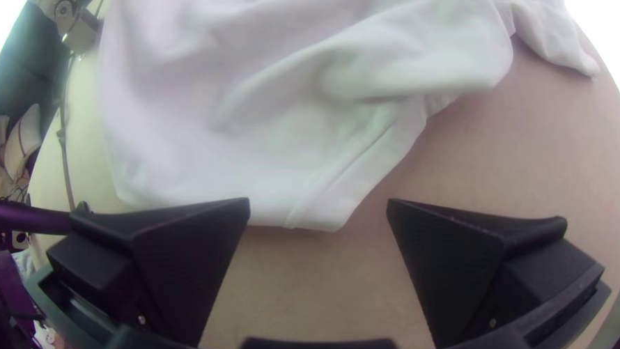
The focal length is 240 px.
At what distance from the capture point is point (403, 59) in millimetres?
122

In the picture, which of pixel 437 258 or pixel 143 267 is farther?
pixel 437 258

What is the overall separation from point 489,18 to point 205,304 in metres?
0.229

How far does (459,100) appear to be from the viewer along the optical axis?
0.149m

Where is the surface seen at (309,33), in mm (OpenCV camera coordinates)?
(-1, -96, 144)

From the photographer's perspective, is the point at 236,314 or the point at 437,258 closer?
the point at 437,258

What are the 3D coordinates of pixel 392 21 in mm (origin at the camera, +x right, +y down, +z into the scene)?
(55, -101, 129)

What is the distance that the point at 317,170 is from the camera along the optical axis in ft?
0.422

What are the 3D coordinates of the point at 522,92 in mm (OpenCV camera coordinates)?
(189, -64, 140)

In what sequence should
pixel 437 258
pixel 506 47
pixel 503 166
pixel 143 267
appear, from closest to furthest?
pixel 143 267, pixel 437 258, pixel 506 47, pixel 503 166

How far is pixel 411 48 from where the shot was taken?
122mm

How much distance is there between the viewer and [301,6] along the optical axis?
0.453ft

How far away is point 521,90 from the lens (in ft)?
0.459

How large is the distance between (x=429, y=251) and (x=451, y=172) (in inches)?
3.58

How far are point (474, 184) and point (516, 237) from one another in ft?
0.391

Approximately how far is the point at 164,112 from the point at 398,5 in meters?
0.184

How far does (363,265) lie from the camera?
146 mm

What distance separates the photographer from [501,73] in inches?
4.08

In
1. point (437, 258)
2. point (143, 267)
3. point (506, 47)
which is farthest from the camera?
point (506, 47)

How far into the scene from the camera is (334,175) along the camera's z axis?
12.6cm

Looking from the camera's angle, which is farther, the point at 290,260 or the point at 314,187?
the point at 290,260

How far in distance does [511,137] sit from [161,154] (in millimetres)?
253
